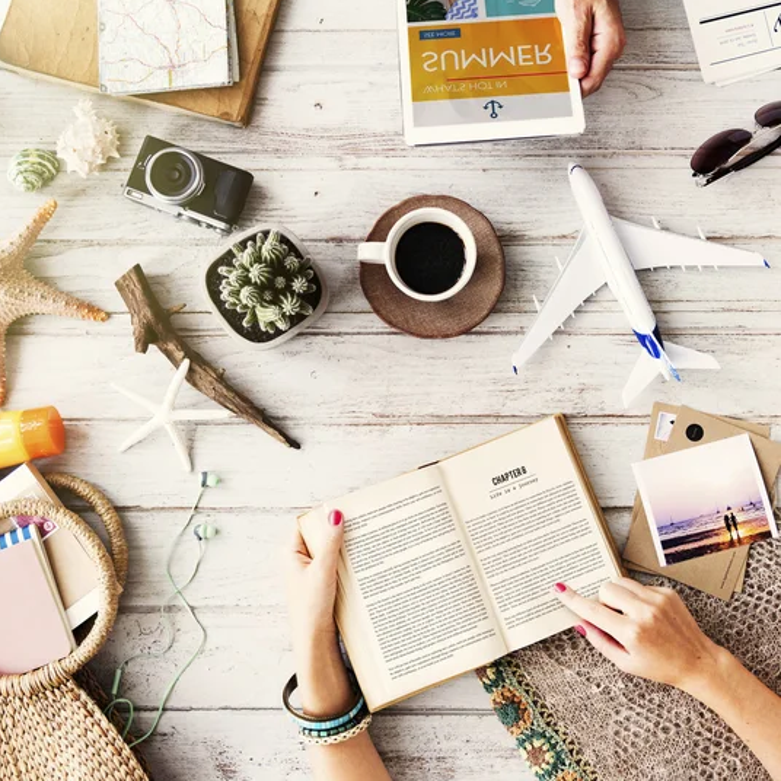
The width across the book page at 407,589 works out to 12.8 cm.
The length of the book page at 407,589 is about 18.5 cm.
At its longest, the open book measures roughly 26.4 cm.
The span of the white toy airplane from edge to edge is 21.9 cm.
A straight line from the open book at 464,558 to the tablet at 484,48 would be 46.3 cm long.
